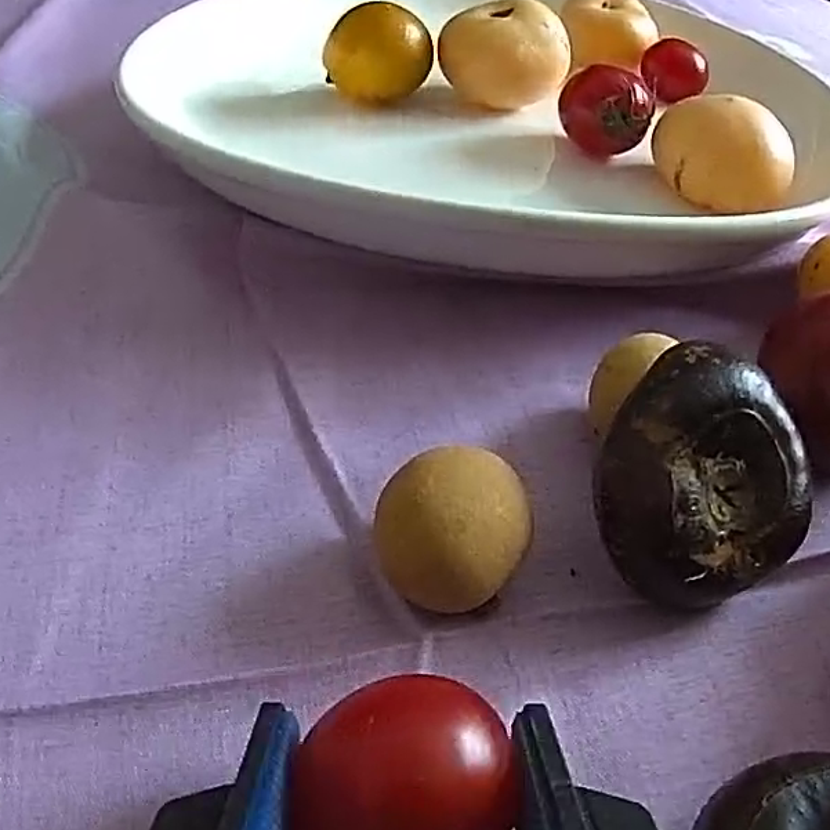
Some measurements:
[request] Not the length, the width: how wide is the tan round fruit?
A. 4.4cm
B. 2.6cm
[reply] B. 2.6cm
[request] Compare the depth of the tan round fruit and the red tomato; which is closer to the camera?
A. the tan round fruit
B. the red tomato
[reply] B. the red tomato
